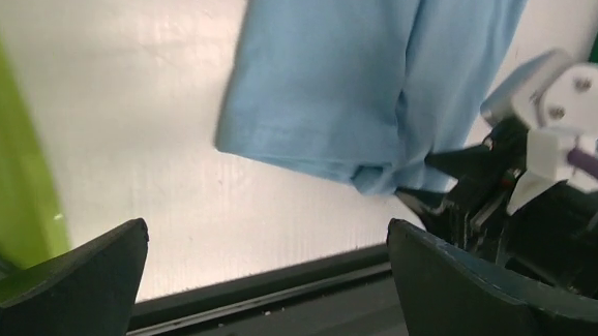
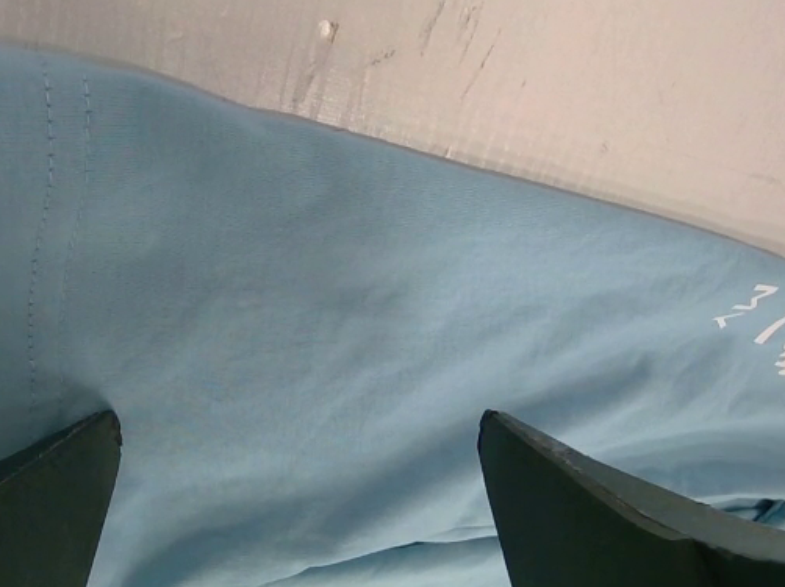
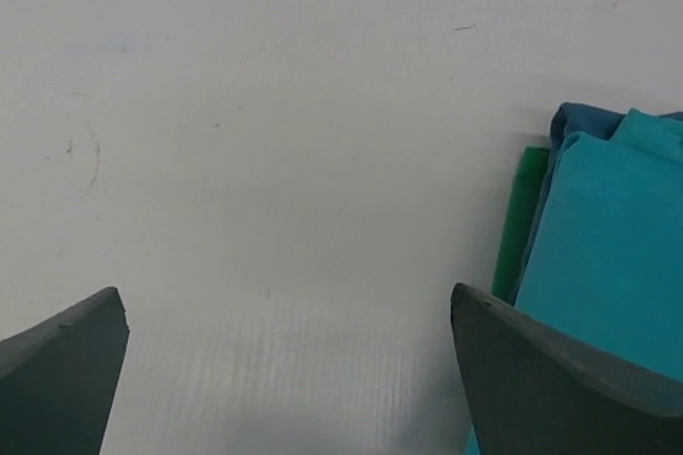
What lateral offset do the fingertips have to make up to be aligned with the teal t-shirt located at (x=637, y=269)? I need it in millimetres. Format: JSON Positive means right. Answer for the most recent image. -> {"right_mm": 144}
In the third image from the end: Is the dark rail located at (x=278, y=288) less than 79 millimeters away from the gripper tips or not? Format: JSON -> {"result": false}
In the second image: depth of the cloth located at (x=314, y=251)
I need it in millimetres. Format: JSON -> {"result_mm": 144}
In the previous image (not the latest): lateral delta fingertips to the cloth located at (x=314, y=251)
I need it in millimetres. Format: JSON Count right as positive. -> {"right_mm": 5}
